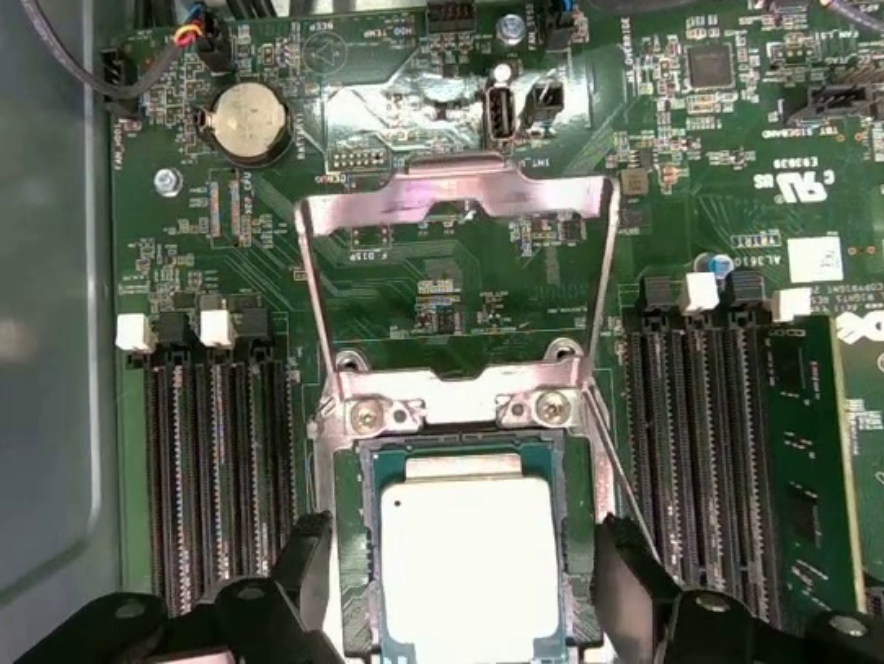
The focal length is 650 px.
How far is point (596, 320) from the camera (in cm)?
16.6
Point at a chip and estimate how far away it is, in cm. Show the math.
Location: (710, 69)
Edges: (689, 67), (732, 65)
Size in the image = sqrt((732 - 689)**2 + (67 - 65)**2) = 43 px
Physical size ~ 1.1 cm
Depth = focal length * physical size / size in the image = 650 * 1.1 / 43 = 16.6 cm
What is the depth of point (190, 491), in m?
0.165
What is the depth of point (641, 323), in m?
0.155
